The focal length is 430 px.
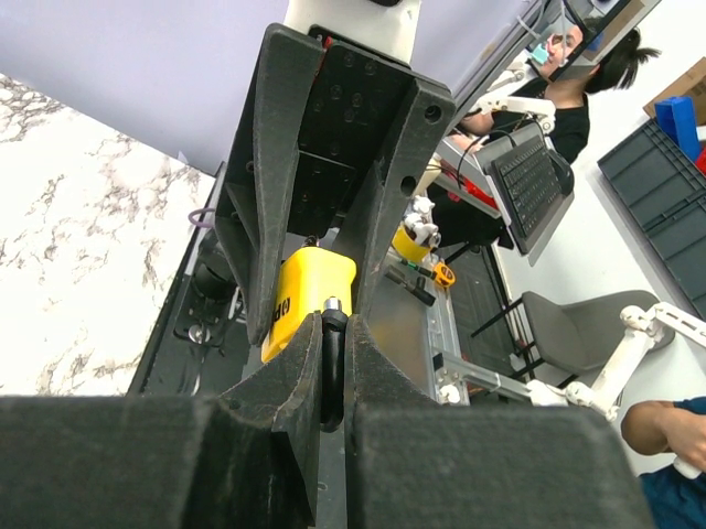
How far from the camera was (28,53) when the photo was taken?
701 millimetres

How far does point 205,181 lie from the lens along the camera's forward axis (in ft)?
2.67

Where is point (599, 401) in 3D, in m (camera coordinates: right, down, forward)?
(0.483, 0.262, 0.848)

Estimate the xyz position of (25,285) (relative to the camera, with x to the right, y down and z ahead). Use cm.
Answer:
(-40.9, 2.0, 53.0)

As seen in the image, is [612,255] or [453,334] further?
[612,255]

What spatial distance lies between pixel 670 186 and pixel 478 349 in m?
1.24

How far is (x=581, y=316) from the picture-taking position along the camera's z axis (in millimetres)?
2192

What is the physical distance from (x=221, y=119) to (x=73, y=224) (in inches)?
12.52

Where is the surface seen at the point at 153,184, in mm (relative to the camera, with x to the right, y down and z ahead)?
(-346, -146, 736)

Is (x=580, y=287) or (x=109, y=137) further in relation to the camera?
(x=580, y=287)

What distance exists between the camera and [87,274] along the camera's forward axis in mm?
581

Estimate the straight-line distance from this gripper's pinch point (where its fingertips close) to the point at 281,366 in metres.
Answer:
0.06

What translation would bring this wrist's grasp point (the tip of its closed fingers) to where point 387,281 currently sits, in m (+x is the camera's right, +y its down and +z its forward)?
(0.075, 0.007, 0.792)

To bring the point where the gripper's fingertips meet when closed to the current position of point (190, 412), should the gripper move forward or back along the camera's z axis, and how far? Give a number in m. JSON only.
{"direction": "back", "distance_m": 0.115}

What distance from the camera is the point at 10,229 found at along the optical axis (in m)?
0.56

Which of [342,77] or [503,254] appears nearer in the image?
[342,77]

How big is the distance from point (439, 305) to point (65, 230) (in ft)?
2.40

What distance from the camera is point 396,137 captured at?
18.9 cm

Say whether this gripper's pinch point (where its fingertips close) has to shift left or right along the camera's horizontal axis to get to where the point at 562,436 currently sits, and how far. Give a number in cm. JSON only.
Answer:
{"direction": "right", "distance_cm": 2.2}

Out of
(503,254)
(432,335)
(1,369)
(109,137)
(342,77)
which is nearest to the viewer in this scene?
(342,77)

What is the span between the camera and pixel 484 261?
9.894ft

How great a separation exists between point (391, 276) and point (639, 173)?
1.99 meters

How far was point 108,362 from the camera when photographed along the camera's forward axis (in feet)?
1.75

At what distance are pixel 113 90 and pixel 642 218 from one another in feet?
7.68

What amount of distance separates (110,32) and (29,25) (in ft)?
0.41

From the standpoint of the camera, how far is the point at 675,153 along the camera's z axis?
2.11m

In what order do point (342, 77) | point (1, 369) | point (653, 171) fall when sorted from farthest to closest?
point (653, 171)
point (1, 369)
point (342, 77)
